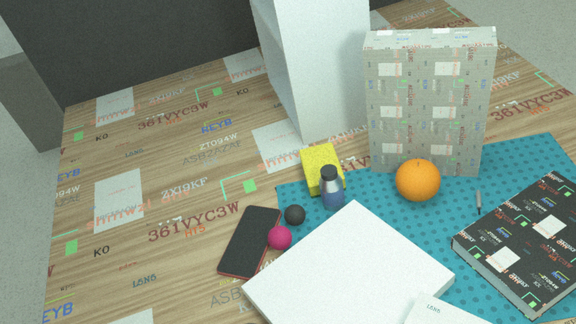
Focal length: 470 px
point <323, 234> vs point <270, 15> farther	point <270, 15>
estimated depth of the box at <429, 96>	757 mm
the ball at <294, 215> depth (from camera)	825 mm
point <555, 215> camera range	736 mm
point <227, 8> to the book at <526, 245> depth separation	537 mm
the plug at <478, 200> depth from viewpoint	809 mm
